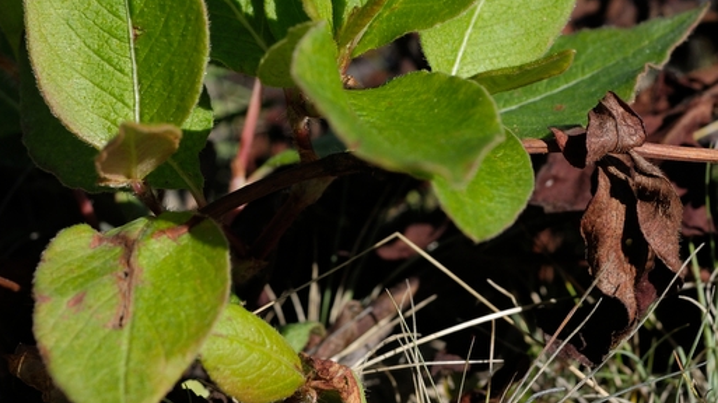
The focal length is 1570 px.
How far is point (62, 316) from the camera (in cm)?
25.5
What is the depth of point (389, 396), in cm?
33.4
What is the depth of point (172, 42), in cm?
27.6
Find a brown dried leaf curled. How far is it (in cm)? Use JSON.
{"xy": [631, 231], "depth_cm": 29.5}
